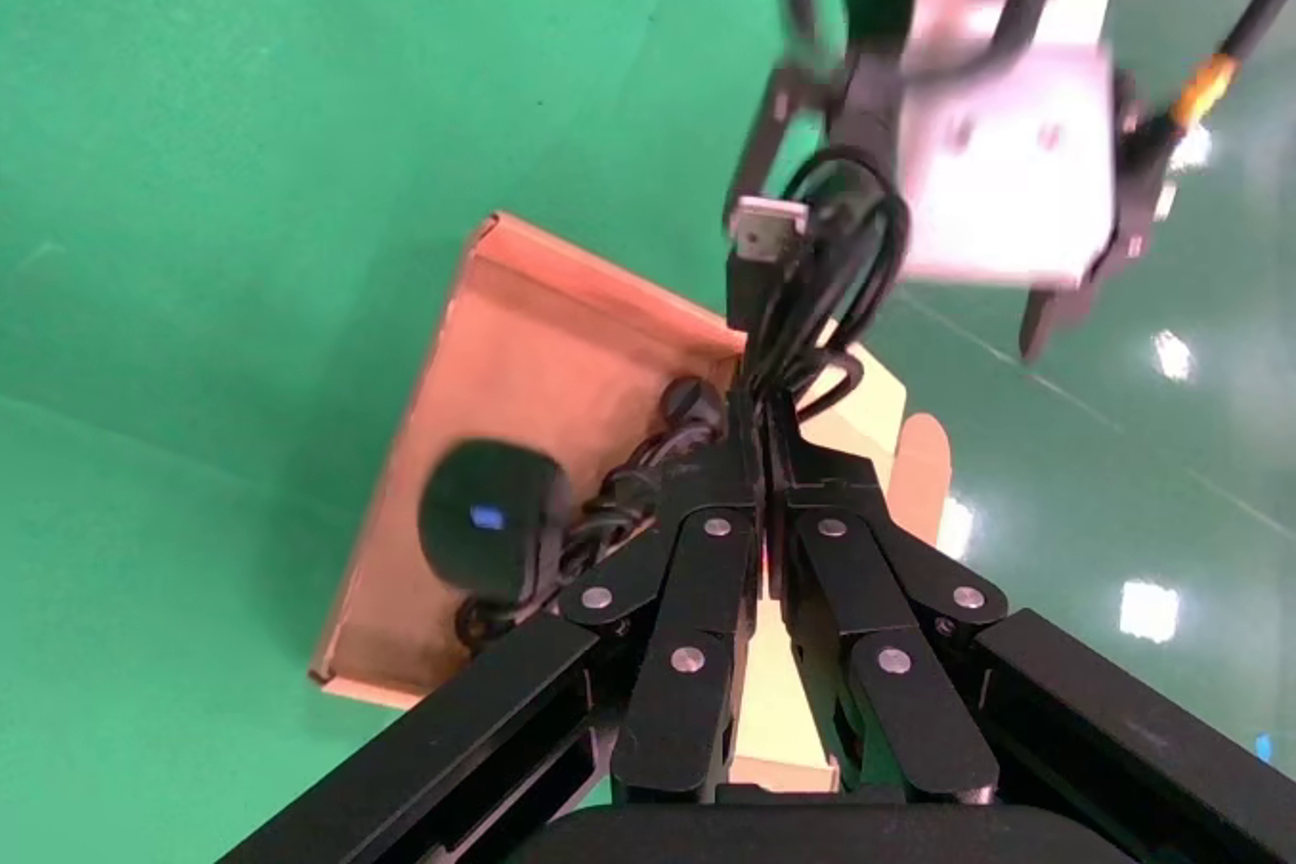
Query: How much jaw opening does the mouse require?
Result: Around 0.072 m
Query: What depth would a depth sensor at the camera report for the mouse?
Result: Around 0.423 m
